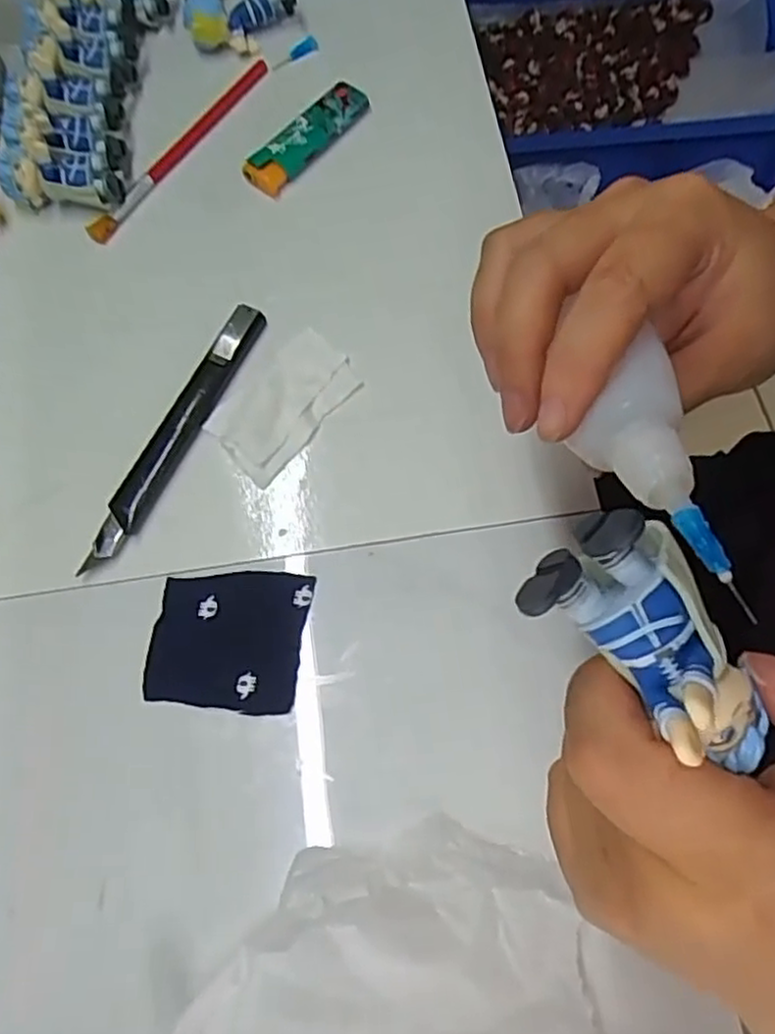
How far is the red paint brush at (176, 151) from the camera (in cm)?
39.2
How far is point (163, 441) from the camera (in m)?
0.314
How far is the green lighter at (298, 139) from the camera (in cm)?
38.9
